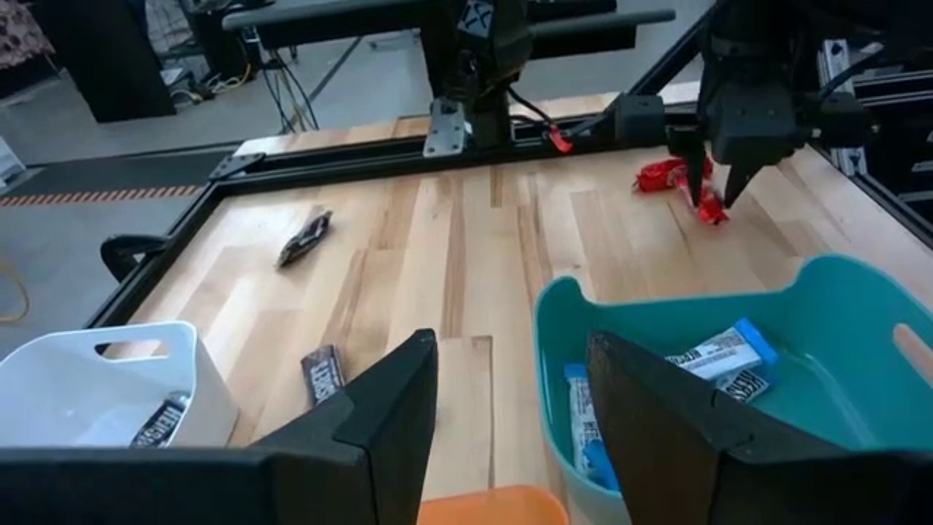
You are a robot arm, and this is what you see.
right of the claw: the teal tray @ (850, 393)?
yes
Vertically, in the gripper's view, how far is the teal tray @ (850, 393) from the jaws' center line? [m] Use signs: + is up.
-0.115
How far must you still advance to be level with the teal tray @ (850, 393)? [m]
0.147
